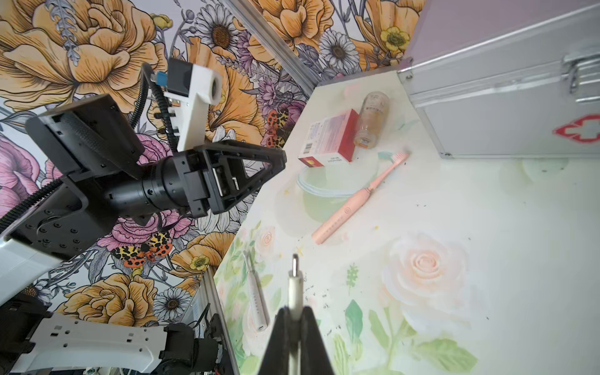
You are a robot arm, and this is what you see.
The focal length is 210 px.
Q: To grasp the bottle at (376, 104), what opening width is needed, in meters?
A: 0.052 m or so.
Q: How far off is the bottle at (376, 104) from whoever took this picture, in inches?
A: Roughly 16.0 in.
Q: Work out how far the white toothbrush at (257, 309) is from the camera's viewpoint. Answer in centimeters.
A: 46.5 cm, roughly.
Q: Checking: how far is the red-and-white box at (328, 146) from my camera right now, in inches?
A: About 18.3 in.
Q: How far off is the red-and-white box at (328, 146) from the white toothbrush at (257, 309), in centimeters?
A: Estimated: 37.0 cm.
